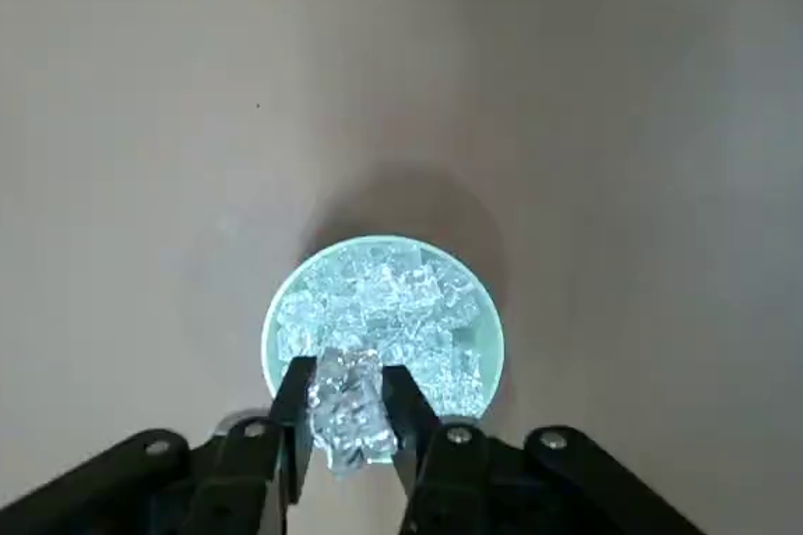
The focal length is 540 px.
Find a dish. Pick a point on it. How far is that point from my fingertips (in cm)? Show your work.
Where the fingertips would meet: at (356, 387), depth: about 15.6 cm
Dish: at (384, 323), depth: about 31.3 cm
Ahead = object depth - fingertip depth = 31.3 - 15.6 = 15.7 cm
Right of the fingertips: about 0.8 cm
Down from the fingertips: about 1.4 cm
Distance = sqrt(ahead^2 + right^2 + down^2) = sqrt(15.7^2 + 0.8^2 + 1.4^2) = 15.8 cm
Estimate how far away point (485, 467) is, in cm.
10.0
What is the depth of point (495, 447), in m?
0.10
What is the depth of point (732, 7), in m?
0.32
